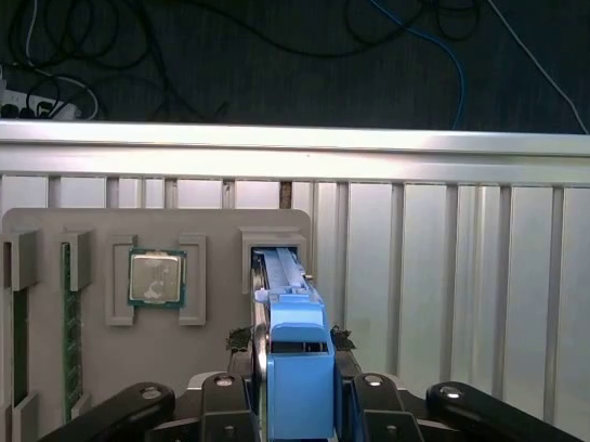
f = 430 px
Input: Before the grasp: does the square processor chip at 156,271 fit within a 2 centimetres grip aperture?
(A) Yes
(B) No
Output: (B)
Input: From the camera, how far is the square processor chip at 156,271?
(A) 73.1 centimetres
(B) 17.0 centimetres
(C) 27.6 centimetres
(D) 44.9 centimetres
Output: (C)
